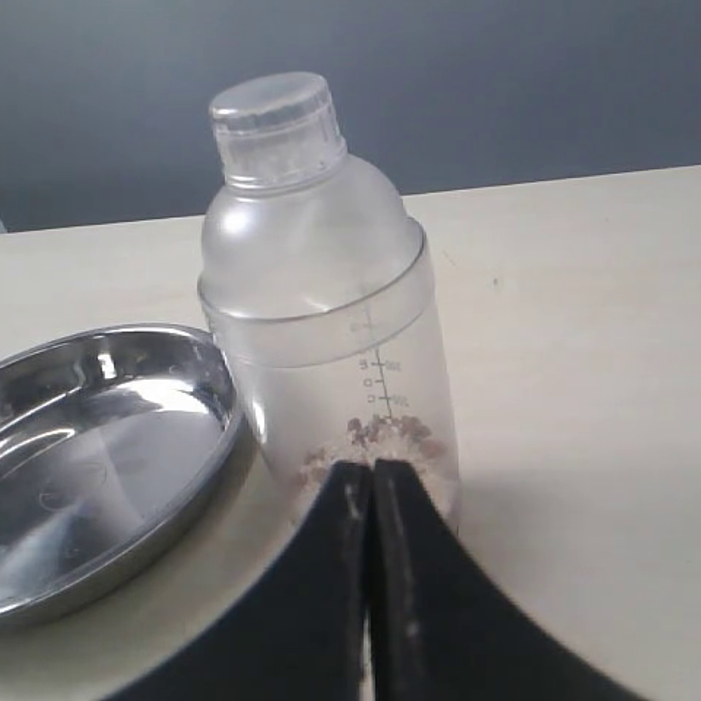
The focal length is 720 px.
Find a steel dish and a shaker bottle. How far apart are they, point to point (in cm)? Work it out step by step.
Steel dish: pixel (60, 460), depth ≈ 40.4 cm
Shaker bottle: pixel (324, 307), depth ≈ 22.1 cm
Difference across the image ≈ 18.0 cm
Depth difference = 40.4 − 22.1 = 18.3 cm
Distance = √(difference across the image² + depth difference²) = √(18.0² + 18.3²) = 25.7 cm
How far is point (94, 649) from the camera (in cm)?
29.6
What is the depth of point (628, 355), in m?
0.390
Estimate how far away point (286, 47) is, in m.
0.877
